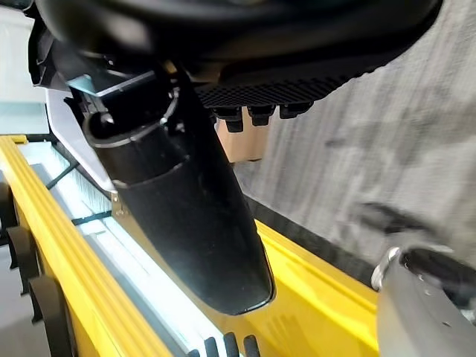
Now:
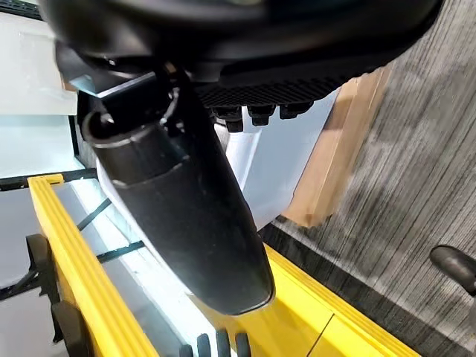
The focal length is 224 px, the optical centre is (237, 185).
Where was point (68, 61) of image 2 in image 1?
on the gripper
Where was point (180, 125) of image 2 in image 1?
on the gripper
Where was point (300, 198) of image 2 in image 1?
hidden
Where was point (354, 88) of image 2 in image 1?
hidden
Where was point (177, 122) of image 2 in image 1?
on the gripper
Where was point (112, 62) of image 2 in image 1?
on the gripper
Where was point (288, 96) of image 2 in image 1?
on the gripper
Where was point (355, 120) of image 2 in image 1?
hidden
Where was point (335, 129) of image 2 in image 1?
hidden
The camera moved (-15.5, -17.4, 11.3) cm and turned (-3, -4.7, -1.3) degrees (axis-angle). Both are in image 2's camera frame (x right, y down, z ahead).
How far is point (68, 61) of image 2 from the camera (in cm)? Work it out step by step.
In image 1: it moves with the camera, so can't triangulate
Depth ~ 5.2 cm
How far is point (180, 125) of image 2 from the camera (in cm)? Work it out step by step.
In image 1: it moves with the camera, so can't triangulate
Depth ~ 6.2 cm
